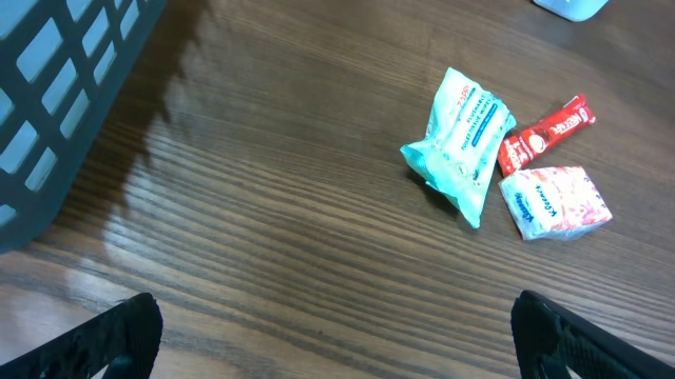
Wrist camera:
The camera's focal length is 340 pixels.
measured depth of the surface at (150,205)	9 inches.
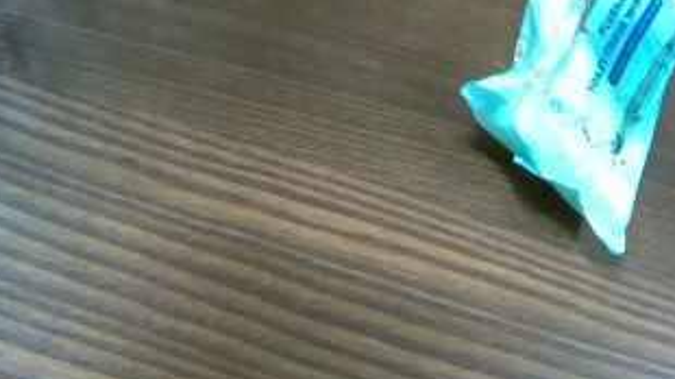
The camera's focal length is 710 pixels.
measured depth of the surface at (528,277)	10 inches.
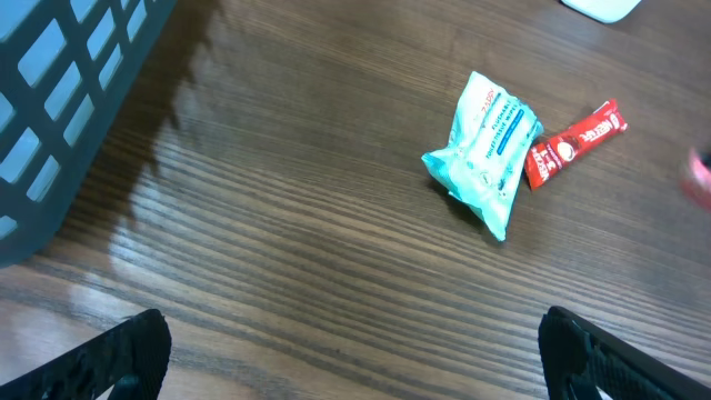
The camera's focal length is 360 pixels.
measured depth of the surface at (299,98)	11 inches.
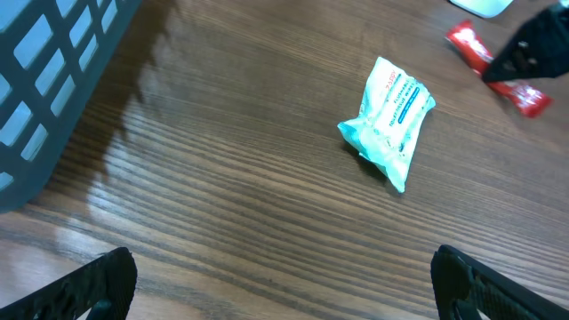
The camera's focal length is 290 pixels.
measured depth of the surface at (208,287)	8 inches.
